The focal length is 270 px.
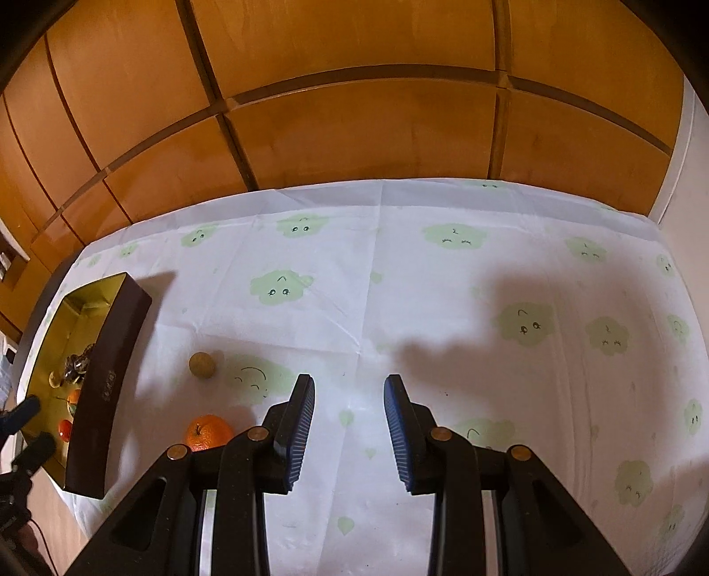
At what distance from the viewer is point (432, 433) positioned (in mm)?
78

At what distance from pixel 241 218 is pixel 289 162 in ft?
0.37

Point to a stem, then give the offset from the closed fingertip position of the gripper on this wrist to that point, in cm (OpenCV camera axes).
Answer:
(201,429), offset (-10.7, 5.1, 3.3)

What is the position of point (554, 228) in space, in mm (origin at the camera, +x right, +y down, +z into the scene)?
(261, -102, 262)

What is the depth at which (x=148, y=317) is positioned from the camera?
277 millimetres

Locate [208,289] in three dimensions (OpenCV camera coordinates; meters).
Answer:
(-0.162, -0.022, 0.285)

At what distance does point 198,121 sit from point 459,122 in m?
0.39

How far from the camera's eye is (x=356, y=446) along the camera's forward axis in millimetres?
176

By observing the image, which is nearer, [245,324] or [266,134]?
[245,324]

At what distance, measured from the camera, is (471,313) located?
22.2 cm

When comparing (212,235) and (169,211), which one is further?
(169,211)

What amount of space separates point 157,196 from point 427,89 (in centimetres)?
53.1

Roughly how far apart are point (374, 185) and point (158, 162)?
404mm

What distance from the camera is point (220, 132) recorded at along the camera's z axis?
0.32m

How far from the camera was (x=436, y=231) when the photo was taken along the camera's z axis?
0.926 feet

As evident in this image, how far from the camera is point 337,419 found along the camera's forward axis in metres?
0.19

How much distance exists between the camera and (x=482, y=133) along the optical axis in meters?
0.28
